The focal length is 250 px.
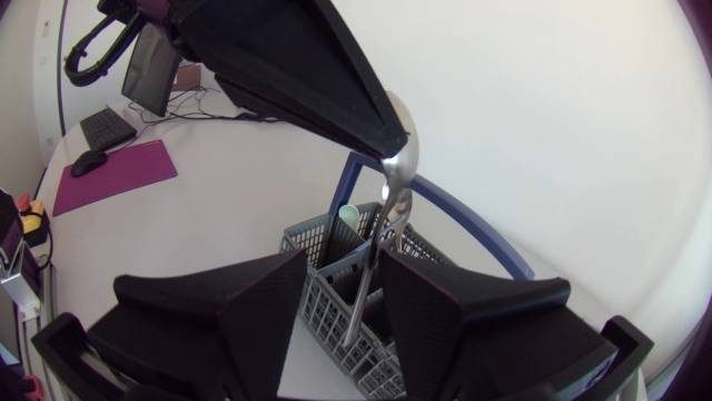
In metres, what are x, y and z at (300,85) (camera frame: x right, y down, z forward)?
(-0.014, -0.032, 0.073)

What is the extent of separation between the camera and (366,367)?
21.0 centimetres

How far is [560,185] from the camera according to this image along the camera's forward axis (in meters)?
0.464

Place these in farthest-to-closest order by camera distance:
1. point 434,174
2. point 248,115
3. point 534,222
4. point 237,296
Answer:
point 248,115
point 434,174
point 534,222
point 237,296

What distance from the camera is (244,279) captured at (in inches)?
2.82

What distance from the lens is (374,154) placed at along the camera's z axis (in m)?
0.088

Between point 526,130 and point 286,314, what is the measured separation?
0.649 m

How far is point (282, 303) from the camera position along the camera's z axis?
0.309 feet

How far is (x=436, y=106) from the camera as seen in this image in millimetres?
644

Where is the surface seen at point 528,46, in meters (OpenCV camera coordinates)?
(0.448, -0.346, 0.425)

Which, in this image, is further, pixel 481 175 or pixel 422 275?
pixel 481 175

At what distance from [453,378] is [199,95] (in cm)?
140.3

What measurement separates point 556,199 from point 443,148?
35.2 cm

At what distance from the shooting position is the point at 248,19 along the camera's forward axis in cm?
6.5

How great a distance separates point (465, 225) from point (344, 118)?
0.144 metres

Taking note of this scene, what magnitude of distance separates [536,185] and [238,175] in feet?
2.409

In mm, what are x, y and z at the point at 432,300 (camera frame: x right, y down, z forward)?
(26, 34, 69)

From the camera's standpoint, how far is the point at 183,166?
20.72 inches

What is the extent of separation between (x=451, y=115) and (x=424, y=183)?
20.05 inches

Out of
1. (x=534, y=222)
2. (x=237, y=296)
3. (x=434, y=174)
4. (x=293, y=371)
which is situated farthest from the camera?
(x=434, y=174)

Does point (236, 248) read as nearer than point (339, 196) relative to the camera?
No

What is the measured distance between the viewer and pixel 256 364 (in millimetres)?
66
